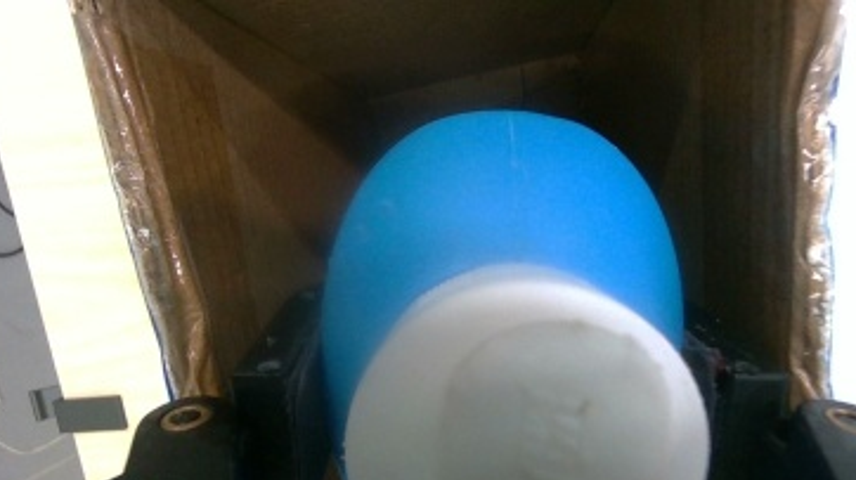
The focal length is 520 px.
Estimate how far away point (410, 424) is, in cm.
6.0
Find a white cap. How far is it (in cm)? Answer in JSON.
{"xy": [528, 426], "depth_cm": 5.9}
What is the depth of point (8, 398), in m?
1.161
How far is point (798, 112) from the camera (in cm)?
5.6
